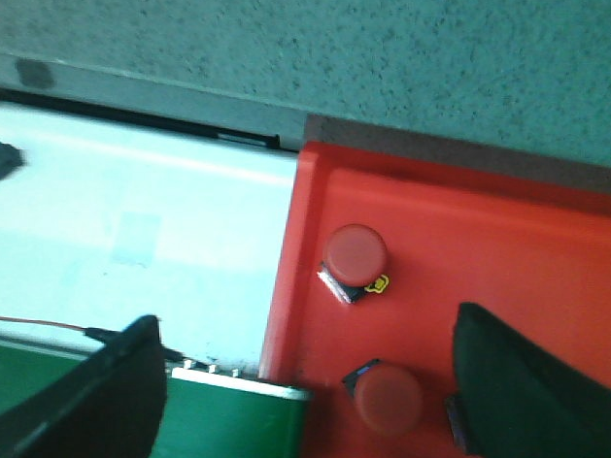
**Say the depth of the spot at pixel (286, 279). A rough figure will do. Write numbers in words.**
Thirty-two centimetres

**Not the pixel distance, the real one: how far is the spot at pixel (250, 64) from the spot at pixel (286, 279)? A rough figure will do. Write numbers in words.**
Fourteen centimetres

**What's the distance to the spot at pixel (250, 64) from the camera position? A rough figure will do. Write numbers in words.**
Twenty-nine centimetres

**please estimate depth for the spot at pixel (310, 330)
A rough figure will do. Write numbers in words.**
Thirty-four centimetres

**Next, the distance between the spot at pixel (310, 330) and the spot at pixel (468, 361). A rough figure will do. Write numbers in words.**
Twenty-three centimetres

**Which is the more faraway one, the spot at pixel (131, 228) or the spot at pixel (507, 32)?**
The spot at pixel (131, 228)

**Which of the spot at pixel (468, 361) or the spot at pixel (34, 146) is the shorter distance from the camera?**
The spot at pixel (468, 361)

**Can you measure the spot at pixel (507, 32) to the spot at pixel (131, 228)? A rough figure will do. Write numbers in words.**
Twenty-nine centimetres

